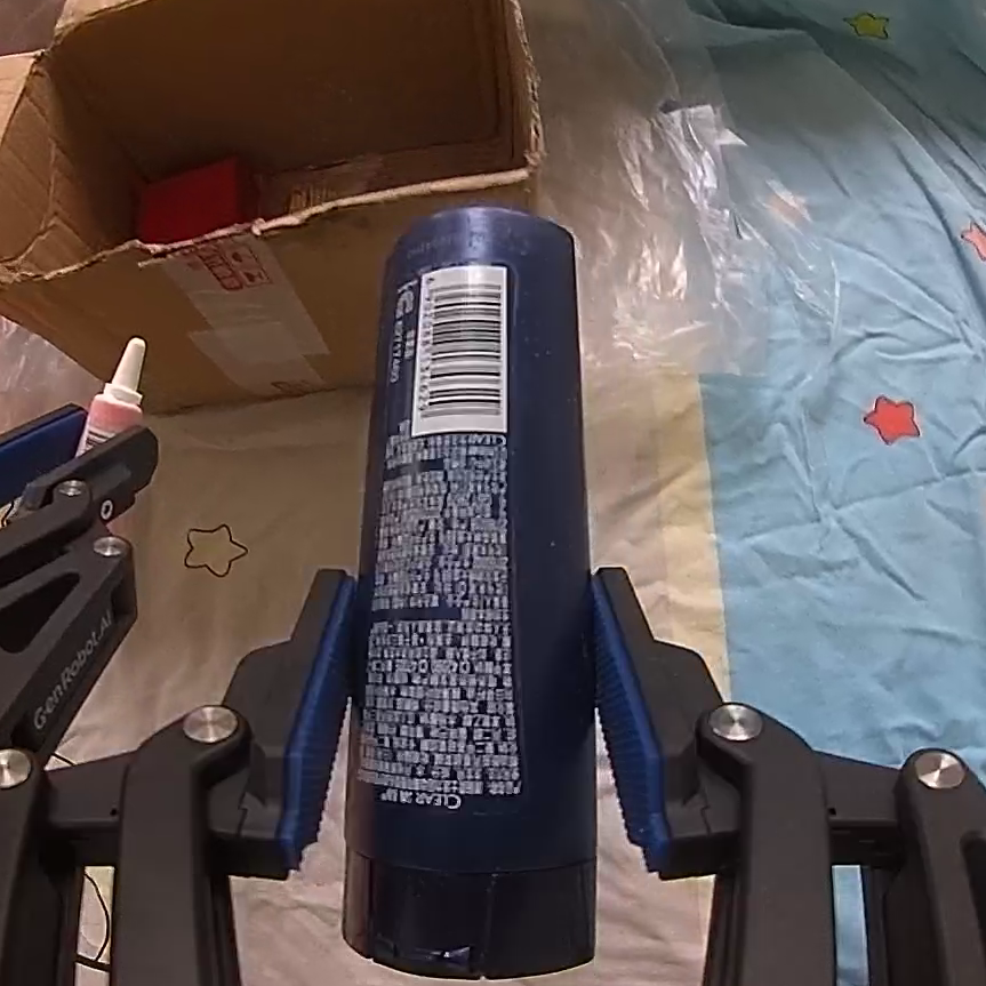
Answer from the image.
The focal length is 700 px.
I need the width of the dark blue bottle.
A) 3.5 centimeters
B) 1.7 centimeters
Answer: A
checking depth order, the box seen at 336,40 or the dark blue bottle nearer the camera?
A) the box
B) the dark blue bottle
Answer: B
